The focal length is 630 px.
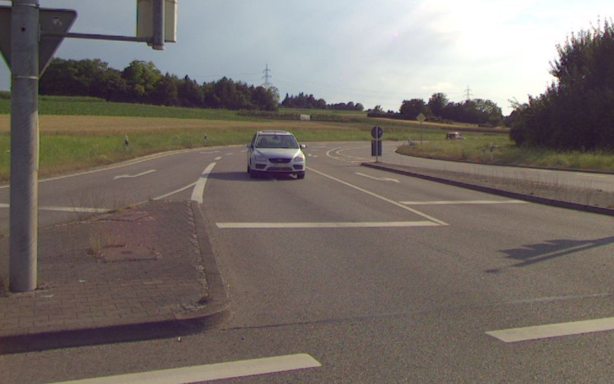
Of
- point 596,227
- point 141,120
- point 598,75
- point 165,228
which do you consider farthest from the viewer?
point 141,120

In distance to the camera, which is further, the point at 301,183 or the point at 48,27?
the point at 301,183

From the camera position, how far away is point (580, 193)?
1354 cm

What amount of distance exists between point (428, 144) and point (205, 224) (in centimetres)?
3746

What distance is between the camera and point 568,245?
8.49 meters

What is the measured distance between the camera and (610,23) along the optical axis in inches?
1687

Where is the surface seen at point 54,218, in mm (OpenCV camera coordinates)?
(-3640, 373, 9018)

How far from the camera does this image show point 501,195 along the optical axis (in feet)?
48.2

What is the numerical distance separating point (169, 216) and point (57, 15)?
445 cm

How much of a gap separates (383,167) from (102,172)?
10.7m

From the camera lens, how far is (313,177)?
19.0 metres

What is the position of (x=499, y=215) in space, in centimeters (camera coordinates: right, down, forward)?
(335, 38, 1130)

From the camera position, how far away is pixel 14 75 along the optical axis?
520cm

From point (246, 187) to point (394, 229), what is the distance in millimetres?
6485

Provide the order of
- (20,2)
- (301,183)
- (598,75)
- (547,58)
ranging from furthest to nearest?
(547,58) > (598,75) > (301,183) > (20,2)

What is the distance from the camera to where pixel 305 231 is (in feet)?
30.3

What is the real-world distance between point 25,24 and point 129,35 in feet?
2.88

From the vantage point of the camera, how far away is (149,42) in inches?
221

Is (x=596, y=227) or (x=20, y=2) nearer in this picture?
(x=20, y=2)

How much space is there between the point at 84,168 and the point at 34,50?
52.1ft

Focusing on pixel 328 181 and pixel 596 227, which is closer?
pixel 596 227

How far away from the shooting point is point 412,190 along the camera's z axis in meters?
15.6

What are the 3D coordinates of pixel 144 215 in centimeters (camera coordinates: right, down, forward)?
(-244, 34, 944)
